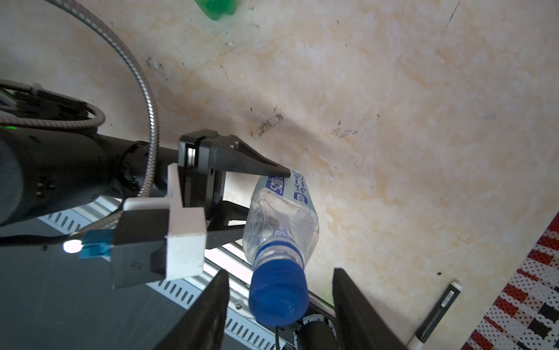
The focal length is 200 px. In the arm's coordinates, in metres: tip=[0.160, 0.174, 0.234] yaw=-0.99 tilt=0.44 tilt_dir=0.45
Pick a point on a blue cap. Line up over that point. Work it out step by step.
Blue cap: pixel (278, 297)
Spot straight below the gripper: (282, 280)
Offset right in the picture: about -0.002 m
Offset up in the picture: about -0.006 m
Picture right, in the arm's axes = (cos(yaw), sin(yaw)) = (cos(-0.99), sin(-0.99)) = (0.549, -0.836)
Picture up, in the arm's axes = (-sin(yaw), cos(yaw)) = (0.836, 0.549)
Move = offset right * picture right + offset up * picture up = -0.002 * (0.549, -0.836) + (-0.006) * (0.836, 0.549) = (-0.006, -0.002) m
Target = tip + move = (0.160, 0.174) + (-0.006, -0.002) = (0.154, 0.172) m
Length of the move = sqrt((-0.006)^2 + (-0.002)^2) = 0.006 m
Lined up to begin with (within 0.02 m)? 0.006 < 0.02, so yes
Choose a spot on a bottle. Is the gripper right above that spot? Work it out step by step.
Bottle: pixel (280, 236)
Spot straight below the gripper: (282, 280)
Offset right in the picture: about 0.001 m
Offset up in the picture: about 0.010 m
Picture right, in the arm's axes = (cos(yaw), sin(yaw)) = (cos(-0.99), sin(-0.99)) = (0.549, -0.836)
Picture up, in the arm's axes = (-sin(yaw), cos(yaw)) = (0.836, 0.549)
Move = offset right * picture right + offset up * picture up = 0.001 * (0.549, -0.836) + 0.010 * (0.836, 0.549) = (0.009, 0.005) m
Target = tip + move = (0.160, 0.174) + (0.009, 0.005) = (0.169, 0.179) m
Length of the move = sqrt(0.009^2 + 0.005^2) = 0.010 m
Lined up (within 0.02 m)? 0.010 < 0.02, so yes
